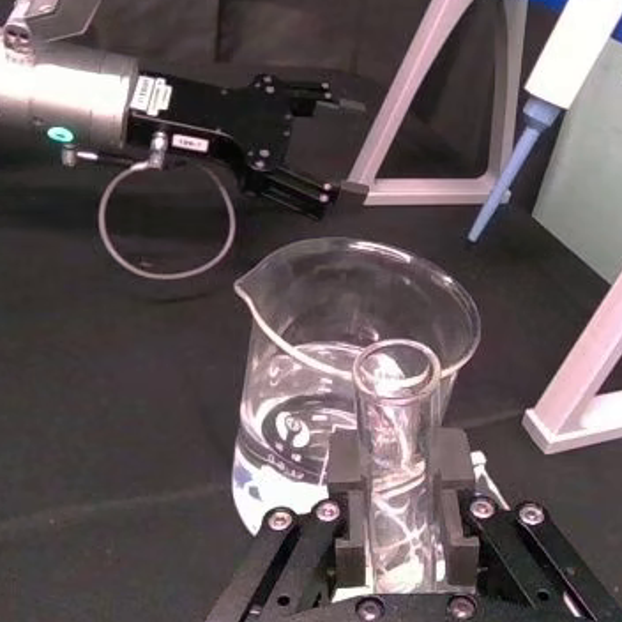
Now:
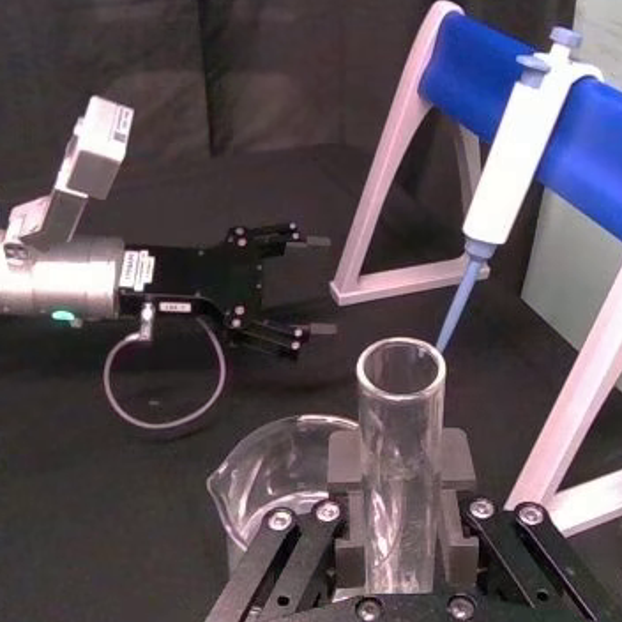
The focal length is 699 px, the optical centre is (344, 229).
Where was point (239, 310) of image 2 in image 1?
[263, 152]
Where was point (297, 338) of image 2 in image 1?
[326, 192]
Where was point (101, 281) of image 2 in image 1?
[111, 99]
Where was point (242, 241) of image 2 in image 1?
[271, 88]
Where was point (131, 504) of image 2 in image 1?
[117, 356]
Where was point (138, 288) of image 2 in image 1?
[152, 114]
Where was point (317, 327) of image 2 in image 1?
[347, 186]
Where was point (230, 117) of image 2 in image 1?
[240, 23]
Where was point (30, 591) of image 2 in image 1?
out of view
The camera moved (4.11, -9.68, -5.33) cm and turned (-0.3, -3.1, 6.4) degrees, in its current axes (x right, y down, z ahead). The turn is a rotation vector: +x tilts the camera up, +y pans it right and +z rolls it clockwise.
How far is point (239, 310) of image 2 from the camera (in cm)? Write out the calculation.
In image 1: (263, 152)
Lens distortion: small
With the camera's turn undone = (263, 152) rotated by (0.3, 3.1, -6.4) degrees = (293, 156)
Disparity in y = 156 − 310 = -154 px
Pixels from centre = 156 − 229 = -73 px
Depth = (focal length × move down − pixels from centre × move ahead) ÷ disparity = (699 × (-9.68) − (-73) × (-5.33)) ÷ (-154) = (-6766.32 − 389.09) ÷ (-154) = -7155.41 ÷ (-154) = 46.5 cm
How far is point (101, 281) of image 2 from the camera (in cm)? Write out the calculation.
In image 1: (111, 99)
Lens distortion: small
With the camera's turn undone = (111, 99) rotated by (0.3, 3.1, -6.4) degrees = (139, 122)
Disparity in y = 122 − 281 = -159 px
Pixels from centre = 122 − 229 = -107 px
Depth = (focal length × move down − pixels from centre × move ahead) ÷ disparity = (699 × (-9.68) − (-107) × (-5.33)) ÷ (-159) = (-6766.32 − 570.31) ÷ (-159) = -7336.63 ÷ (-159) = 46.1 cm
